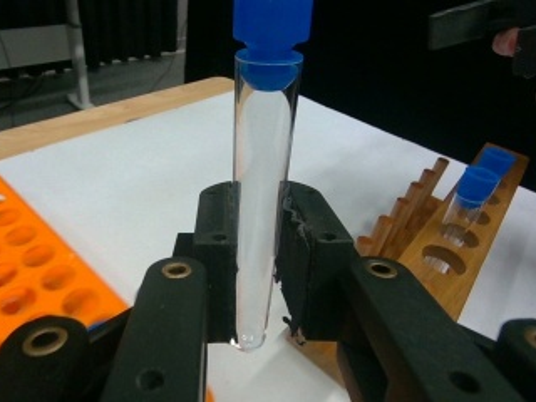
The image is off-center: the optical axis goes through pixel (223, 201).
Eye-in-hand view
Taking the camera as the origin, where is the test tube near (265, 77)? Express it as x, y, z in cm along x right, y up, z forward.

(0.7, 2.2, 6.4)

